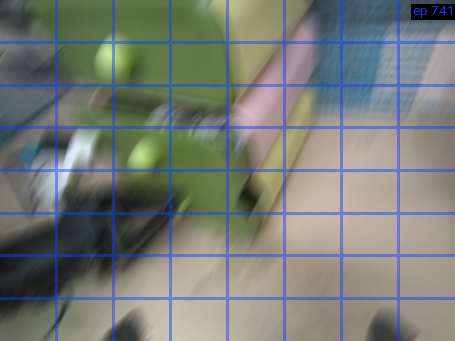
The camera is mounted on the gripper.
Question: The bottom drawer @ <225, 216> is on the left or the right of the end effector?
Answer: Left

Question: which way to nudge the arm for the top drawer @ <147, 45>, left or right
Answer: Left

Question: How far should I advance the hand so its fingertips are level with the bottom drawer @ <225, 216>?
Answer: 16.8 centimetres

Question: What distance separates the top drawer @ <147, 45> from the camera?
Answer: 17.8 centimetres

